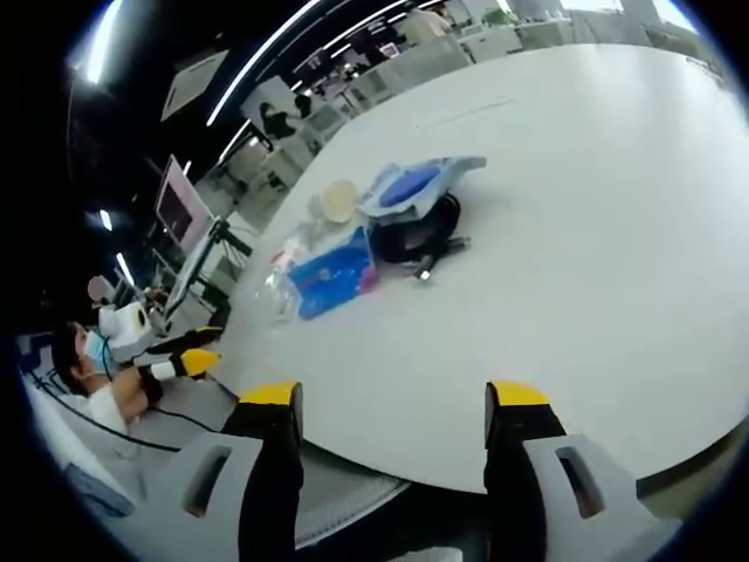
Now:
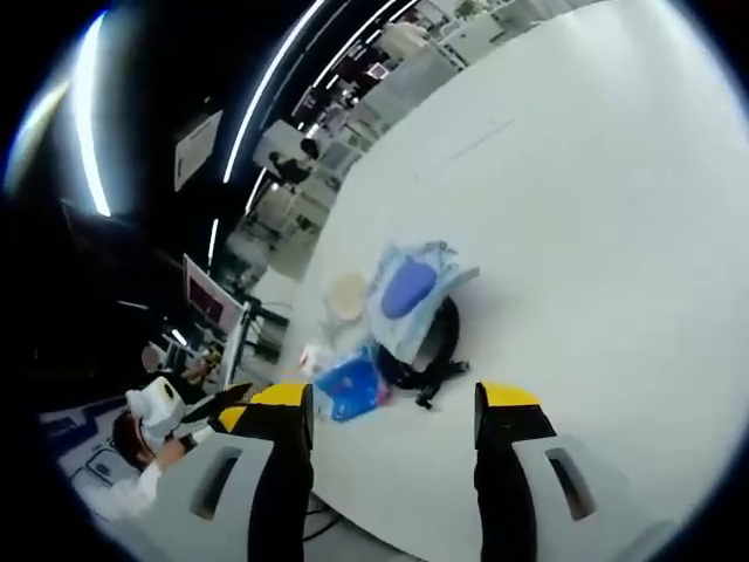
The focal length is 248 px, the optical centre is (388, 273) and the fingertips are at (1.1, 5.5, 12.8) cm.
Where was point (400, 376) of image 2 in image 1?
[395, 250]
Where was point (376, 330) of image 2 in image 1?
[372, 213]
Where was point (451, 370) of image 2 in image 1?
[449, 246]
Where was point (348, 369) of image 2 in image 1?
[329, 259]
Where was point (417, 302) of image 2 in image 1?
[420, 188]
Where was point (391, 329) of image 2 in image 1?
[394, 207]
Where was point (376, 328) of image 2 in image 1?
[371, 212]
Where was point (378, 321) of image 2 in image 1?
[373, 210]
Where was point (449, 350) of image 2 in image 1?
[448, 231]
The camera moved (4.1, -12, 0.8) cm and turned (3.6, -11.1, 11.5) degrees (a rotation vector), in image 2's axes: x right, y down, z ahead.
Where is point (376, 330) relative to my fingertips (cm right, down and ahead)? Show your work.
Same point in image 1: (372, 213)
Lens distortion: small
With the camera's turn undone = (372, 213) rotated by (-3.6, 11.1, -11.5) degrees = (410, 229)
Parallax in y = 229 - 330 = -101 px
Pixels from centre = 229 - 273 = -44 px
Depth = (focal length · move down - pixels from centre · move ahead) / parallax = (248 · (-12) - (-44) · 0.8) / (-101) = (-2976 - (-35.2)) / (-101) = -2940.8 / (-101) = 29.1 cm
Right of the camera = (x - centre x) · depth / focal length = (376 - 388) · 29.1 / 248 = -1.4 cm
Down from the camera = (y - centre y) · depth / focal length = (330 - 273) · 29.1 / 248 = 6.7 cm
From the fingertips = (right, down, depth) - fingertips = (-1.4, 6.7, 29.1) - (1.1, 5.5, 12.8) = (-2.5, 1.2, 16.3) cm
Between the fingers? no
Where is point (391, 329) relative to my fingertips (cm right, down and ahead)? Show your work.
Same point in image 1: (394, 207)
Lens distortion: small
With the camera's turn undone = (394, 207) rotated by (-3.6, 11.1, -11.5) degrees = (430, 218)
Parallax in y = 218 - 329 = -111 px
Pixels from centre = 218 - 273 = -55 px
Depth = (focal length · move down - pixels from centre · move ahead) / parallax = (248 · (-12) - (-55) · 0.8) / (-111) = (-2976 - (-44)) / (-111) = -2932 / (-111) = 26.4 cm
Right of the camera = (x - centre x) · depth / focal length = (391 - 388) · 26.4 / 248 = 0.3 cm
Down from the camera = (y - centre y) · depth / focal length = (329 - 273) · 26.4 / 248 = 6.0 cm
From the fingertips = (right, down, depth) - fingertips = (0.3, 6.0, 26.4) - (1.1, 5.5, 12.8) = (-0.8, 0.5, 13.6) cm
Between the fingers? no
